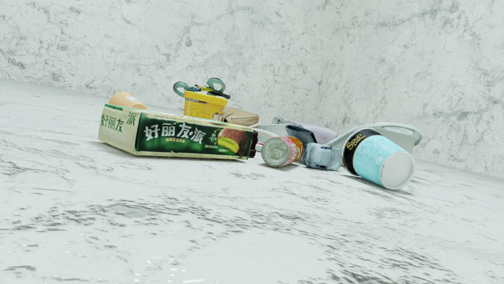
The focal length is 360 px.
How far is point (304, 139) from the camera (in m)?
0.861
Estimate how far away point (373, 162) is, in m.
0.669
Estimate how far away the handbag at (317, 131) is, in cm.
123.7
